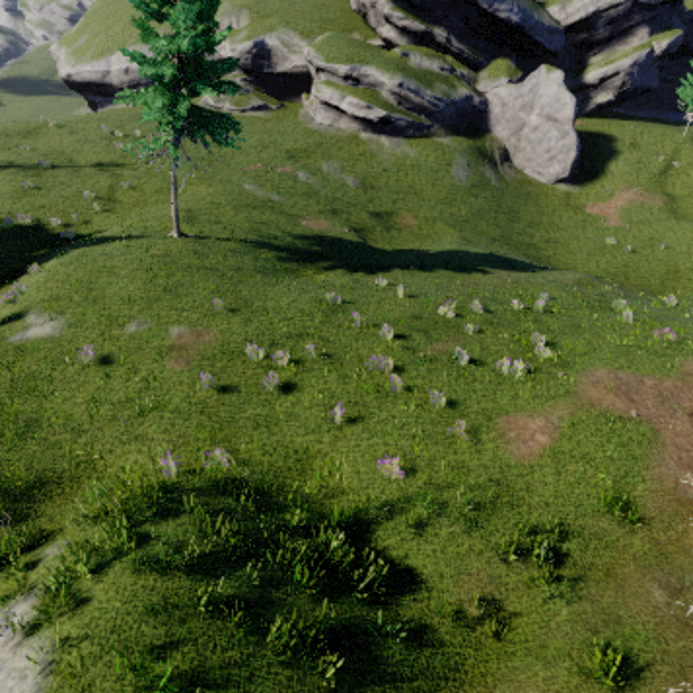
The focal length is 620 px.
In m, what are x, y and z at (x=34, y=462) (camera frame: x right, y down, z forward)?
(-8.24, 2.94, 16.70)

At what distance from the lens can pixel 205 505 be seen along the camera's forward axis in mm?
14721

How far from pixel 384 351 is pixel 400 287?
598 cm

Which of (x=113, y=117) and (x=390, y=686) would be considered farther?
(x=113, y=117)

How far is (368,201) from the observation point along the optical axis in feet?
133

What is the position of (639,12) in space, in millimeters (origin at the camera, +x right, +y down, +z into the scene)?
(25426, -29107, 51466)

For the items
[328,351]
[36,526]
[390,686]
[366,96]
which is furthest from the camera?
[366,96]

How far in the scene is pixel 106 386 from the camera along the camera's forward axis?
19.1 metres

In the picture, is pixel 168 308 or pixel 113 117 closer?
pixel 168 308

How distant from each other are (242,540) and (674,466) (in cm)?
1145

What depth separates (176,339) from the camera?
2138 centimetres

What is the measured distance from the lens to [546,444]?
58.4 ft

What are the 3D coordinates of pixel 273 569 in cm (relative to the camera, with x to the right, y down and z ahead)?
(-153, 449, 1354)

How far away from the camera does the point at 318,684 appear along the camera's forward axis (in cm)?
1140

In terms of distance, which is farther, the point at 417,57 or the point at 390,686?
the point at 417,57

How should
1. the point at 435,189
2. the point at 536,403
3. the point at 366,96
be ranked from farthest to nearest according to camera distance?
1. the point at 366,96
2. the point at 435,189
3. the point at 536,403

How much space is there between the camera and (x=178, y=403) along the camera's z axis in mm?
18713

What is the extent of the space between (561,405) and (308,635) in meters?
10.5

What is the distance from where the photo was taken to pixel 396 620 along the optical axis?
13502mm

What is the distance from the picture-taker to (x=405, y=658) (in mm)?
12678

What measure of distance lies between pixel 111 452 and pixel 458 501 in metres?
9.29

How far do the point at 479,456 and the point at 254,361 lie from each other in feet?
26.0

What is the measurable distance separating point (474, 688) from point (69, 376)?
14.1 meters
